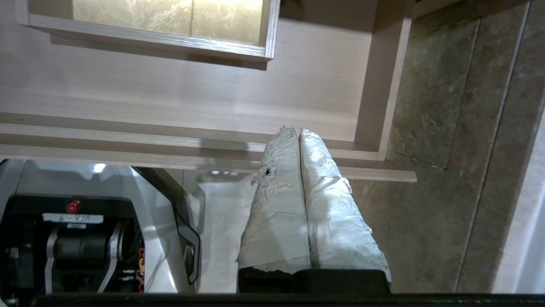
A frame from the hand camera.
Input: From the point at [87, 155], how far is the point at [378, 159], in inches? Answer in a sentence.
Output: The estimated distance from the point at [378, 159] to the point at [87, 155] is 20.9 in.
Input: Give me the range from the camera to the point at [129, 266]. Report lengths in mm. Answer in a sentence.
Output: From the lens, the point at [129, 266] is about 637 mm away.
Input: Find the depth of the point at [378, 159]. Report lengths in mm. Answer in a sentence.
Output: From the viewpoint of this photo, the point at [378, 159] is 567 mm away.
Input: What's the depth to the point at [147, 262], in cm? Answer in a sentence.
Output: The point at [147, 262] sits 64.4 cm from the camera.
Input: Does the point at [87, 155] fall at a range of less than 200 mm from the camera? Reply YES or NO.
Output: NO
